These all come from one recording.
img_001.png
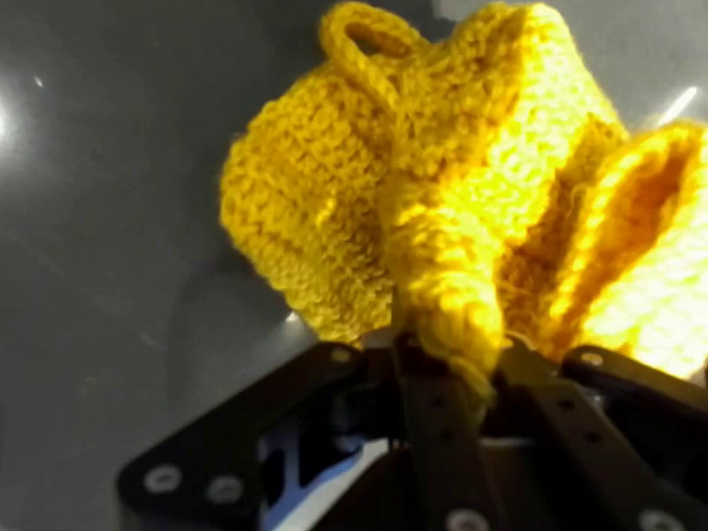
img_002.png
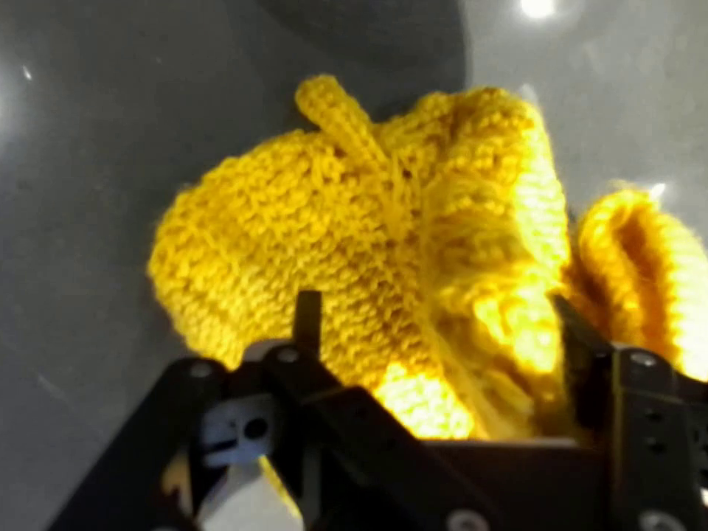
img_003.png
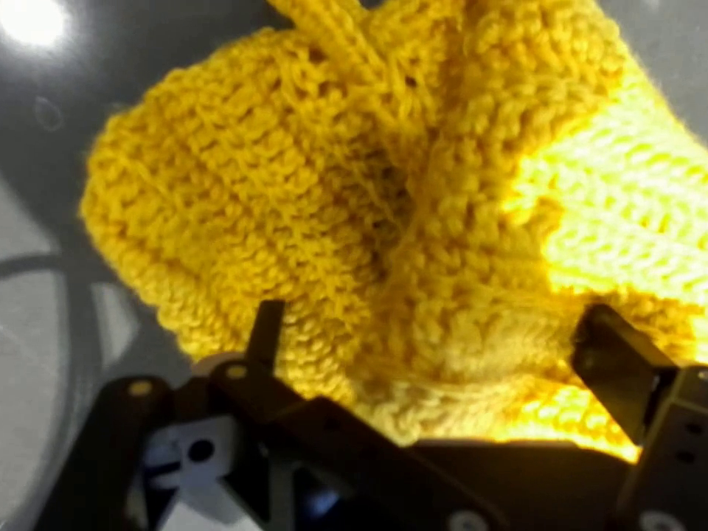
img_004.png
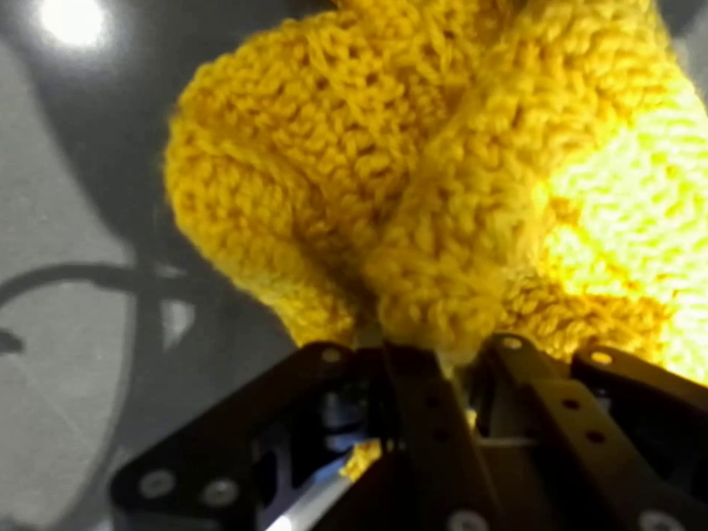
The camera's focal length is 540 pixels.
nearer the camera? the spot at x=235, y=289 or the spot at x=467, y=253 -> the spot at x=467, y=253
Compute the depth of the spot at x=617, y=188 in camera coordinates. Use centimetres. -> 14.9 centimeters
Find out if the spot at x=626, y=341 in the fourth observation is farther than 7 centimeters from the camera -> yes
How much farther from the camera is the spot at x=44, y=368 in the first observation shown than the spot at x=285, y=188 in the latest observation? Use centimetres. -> 5.2 centimeters
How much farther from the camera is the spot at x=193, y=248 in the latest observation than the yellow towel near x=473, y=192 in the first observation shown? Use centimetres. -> 2.6 centimeters
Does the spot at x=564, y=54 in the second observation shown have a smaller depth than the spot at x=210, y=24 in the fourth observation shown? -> no
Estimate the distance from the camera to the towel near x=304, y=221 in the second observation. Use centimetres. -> 18.7 centimeters
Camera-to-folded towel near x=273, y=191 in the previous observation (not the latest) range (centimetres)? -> 15.1 centimeters
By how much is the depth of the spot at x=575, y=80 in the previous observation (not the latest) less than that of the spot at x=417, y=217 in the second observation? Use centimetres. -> 5.3 centimeters
